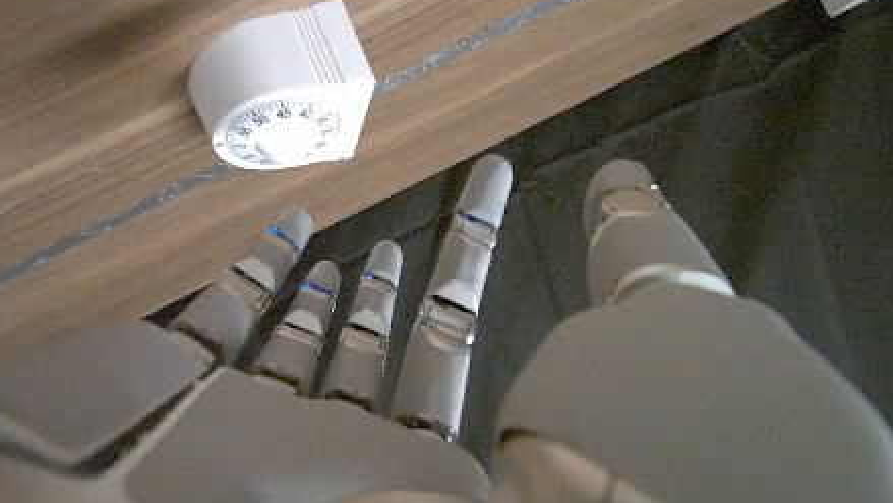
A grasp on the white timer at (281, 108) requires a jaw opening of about 9.1 centimetres.
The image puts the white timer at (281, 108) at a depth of 22.7 centimetres.
